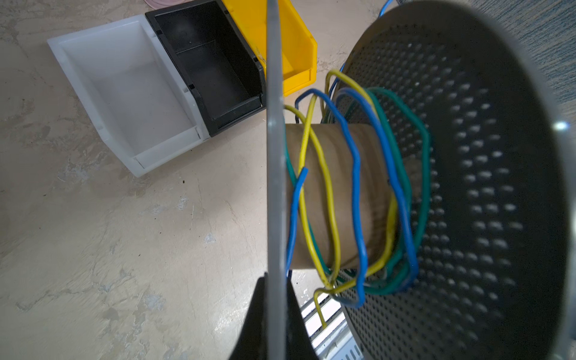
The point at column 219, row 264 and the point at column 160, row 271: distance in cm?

Close to 8.5 centimeters.

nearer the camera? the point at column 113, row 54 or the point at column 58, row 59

Going with the point at column 58, row 59.

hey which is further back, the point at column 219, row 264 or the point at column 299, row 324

It would be the point at column 219, row 264.

